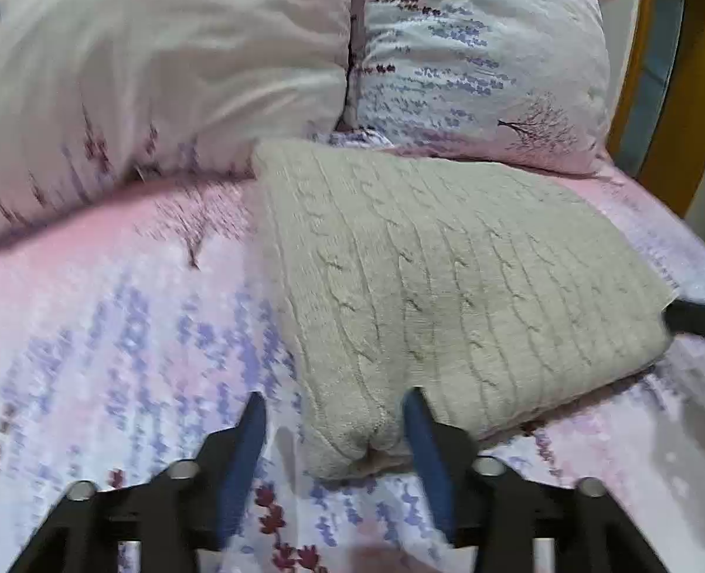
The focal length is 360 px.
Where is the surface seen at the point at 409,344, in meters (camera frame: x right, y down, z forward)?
(0.021, 0.021, 0.130)

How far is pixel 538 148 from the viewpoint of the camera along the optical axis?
373mm

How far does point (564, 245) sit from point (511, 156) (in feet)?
0.80

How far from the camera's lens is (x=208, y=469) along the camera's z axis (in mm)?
72

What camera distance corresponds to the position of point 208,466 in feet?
0.24

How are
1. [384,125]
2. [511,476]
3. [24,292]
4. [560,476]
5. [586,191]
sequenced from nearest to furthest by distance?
[511,476], [560,476], [24,292], [384,125], [586,191]

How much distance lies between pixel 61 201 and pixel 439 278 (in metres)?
0.30

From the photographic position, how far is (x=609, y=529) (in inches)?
1.86

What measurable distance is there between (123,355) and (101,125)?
18.6 centimetres

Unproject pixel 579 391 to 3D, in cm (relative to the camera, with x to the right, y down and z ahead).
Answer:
(10.9, 4.7, 14.3)

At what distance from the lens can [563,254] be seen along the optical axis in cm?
17.6

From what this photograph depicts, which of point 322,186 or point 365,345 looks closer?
point 365,345

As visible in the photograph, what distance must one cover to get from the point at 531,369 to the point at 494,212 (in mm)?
96

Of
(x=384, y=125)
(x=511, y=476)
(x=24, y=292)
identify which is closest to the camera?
(x=511, y=476)

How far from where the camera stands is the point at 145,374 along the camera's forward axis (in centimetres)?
14.7

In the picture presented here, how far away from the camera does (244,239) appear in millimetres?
227

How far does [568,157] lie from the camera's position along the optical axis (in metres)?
0.39

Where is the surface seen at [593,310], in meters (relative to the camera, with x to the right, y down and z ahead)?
(0.124, 0.010, 0.158)

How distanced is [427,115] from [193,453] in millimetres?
341

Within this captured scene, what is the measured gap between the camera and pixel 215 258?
0.21 m

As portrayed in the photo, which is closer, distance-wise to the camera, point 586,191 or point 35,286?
point 35,286

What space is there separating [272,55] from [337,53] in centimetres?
7.6

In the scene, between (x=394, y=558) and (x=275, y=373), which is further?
(x=275, y=373)
